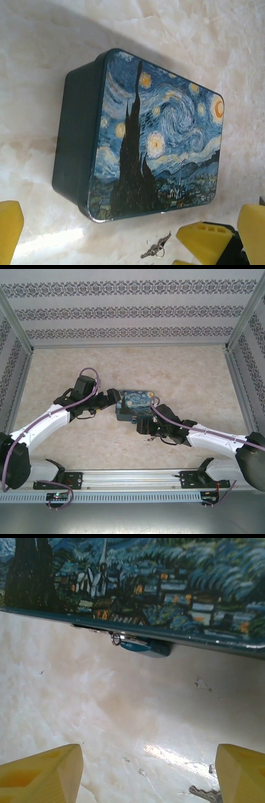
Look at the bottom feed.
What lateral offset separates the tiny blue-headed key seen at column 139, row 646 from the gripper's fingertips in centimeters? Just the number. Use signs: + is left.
0.6
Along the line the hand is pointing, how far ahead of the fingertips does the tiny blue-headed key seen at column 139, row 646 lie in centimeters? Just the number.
5.7
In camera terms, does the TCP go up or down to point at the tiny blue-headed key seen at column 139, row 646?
up
